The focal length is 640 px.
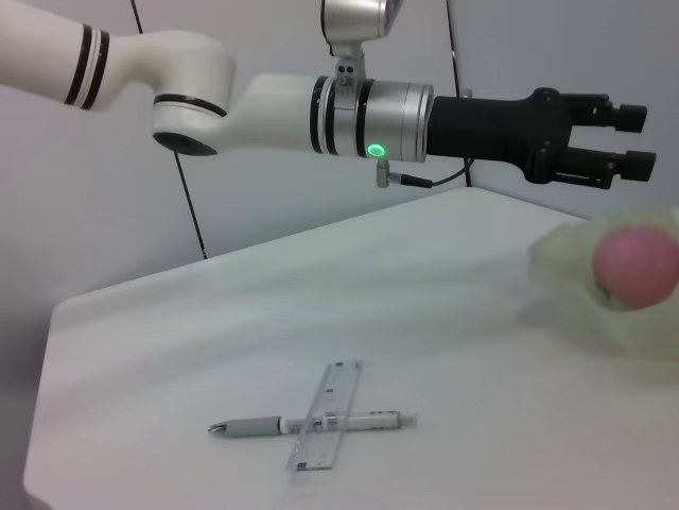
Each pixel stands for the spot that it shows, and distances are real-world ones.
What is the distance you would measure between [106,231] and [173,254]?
9.0 cm

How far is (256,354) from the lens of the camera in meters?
0.580

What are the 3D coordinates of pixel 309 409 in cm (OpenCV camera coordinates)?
(-2.8, 11.4, 47.9)

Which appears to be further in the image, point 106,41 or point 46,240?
point 46,240

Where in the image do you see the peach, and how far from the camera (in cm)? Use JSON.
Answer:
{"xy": [637, 267], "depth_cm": 46.6}

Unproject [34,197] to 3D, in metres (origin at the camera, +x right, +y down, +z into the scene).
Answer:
(-0.382, -0.072, 0.794)

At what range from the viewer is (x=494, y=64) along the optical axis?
32.67 inches

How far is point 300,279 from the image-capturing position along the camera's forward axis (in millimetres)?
735

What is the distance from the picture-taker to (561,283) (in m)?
0.532

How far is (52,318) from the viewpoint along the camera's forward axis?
2.511ft

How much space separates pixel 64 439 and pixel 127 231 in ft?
1.292

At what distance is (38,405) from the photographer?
561mm

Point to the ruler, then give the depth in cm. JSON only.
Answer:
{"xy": [327, 415], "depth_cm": 44.6}

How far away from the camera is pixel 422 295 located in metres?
0.635

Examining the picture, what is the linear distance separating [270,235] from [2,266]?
33.9 cm

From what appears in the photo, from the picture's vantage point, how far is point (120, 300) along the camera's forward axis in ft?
2.547

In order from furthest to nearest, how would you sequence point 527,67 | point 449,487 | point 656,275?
1. point 527,67
2. point 656,275
3. point 449,487

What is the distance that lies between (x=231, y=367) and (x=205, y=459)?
0.128 meters

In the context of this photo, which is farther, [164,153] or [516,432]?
[164,153]
